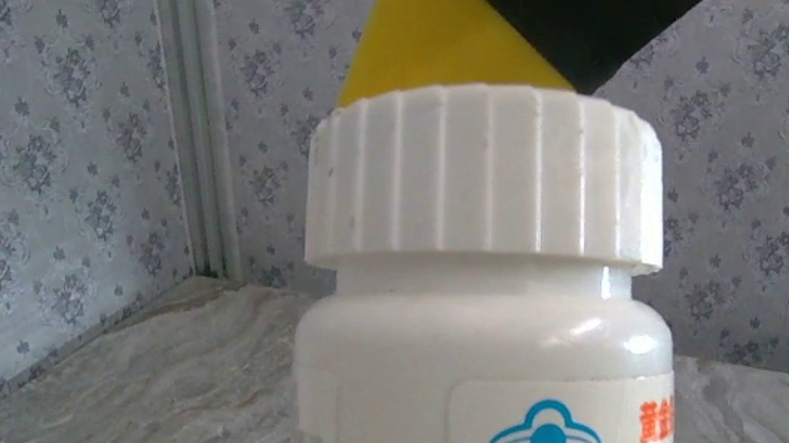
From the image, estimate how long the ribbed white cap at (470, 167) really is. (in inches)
1.4 in
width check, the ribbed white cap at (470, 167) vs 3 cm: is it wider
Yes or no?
no
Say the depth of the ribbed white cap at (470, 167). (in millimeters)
51 mm
